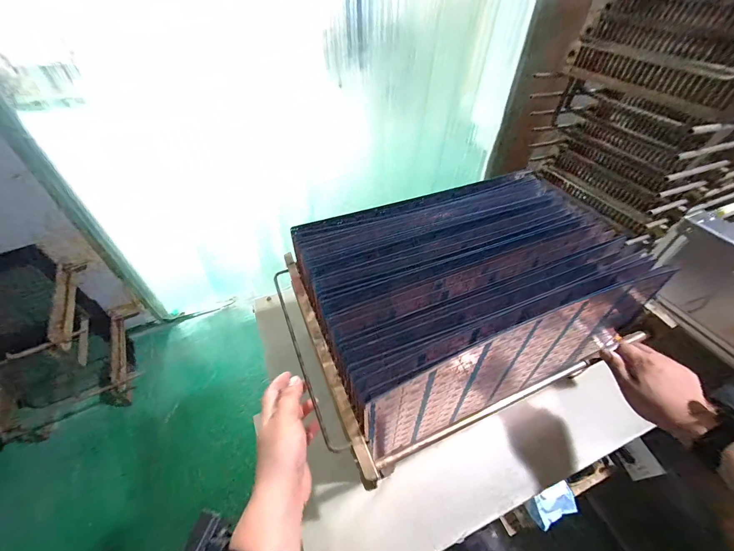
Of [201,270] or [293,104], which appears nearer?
[293,104]

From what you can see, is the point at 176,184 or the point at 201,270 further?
the point at 201,270

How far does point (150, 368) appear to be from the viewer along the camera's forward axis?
1545 millimetres

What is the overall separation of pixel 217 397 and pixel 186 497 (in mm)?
406

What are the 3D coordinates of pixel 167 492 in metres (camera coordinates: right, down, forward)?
(-0.841, 0.916, 1.331)

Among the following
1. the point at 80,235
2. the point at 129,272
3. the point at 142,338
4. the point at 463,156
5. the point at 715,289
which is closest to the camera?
the point at 715,289

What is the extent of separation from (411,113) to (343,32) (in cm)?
48.8

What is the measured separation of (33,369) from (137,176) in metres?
0.939

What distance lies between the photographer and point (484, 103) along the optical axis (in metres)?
1.683

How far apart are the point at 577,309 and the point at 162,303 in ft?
6.009

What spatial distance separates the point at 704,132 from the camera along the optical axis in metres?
0.636

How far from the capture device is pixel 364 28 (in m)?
1.171

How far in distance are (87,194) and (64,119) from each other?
280 mm

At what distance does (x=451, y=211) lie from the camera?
58.7cm

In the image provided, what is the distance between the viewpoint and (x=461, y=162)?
1886mm

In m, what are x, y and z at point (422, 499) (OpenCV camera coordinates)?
(0.094, 0.379, 0.534)

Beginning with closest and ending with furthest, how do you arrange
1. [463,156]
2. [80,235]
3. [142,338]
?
[80,235]
[142,338]
[463,156]

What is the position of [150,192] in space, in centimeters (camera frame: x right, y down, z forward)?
(-95.5, -36.7, 139.3)

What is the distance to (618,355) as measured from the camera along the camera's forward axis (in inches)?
18.77

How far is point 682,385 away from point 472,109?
1621mm

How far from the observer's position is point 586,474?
75.3 cm

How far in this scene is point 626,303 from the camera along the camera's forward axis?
0.541 metres
